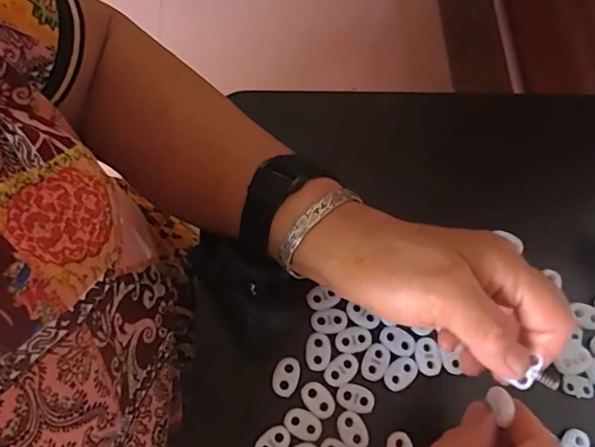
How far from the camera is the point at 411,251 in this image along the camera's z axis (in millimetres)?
232

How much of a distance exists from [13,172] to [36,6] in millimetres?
103

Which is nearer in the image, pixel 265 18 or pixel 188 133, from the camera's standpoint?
pixel 188 133

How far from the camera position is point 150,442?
0.295 m

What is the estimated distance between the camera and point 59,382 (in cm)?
22.8

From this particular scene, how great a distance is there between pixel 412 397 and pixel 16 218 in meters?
0.238

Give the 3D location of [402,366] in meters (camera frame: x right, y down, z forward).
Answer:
(0.065, 0.088, 0.324)

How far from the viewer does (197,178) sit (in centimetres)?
33.2

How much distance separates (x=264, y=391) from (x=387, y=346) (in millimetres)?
104

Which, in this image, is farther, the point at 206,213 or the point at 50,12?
the point at 206,213

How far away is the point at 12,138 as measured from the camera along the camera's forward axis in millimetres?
229

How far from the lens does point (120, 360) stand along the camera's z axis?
0.901 ft

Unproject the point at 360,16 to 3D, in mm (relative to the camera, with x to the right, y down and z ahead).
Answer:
(173, -569, 1448)

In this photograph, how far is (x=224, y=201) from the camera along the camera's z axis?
32.9 cm

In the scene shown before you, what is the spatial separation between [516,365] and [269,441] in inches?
5.84

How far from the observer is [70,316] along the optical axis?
237 millimetres

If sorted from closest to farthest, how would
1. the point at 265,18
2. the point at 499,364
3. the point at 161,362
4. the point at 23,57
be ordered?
the point at 499,364 → the point at 23,57 → the point at 161,362 → the point at 265,18

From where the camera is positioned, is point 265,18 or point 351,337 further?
point 265,18

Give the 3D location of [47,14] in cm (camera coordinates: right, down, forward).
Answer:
(-13.4, -11.2, 28.1)

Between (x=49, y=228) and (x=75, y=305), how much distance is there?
0.037 metres

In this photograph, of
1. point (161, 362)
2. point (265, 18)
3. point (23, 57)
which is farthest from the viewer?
point (265, 18)

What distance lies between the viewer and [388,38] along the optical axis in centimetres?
143.5
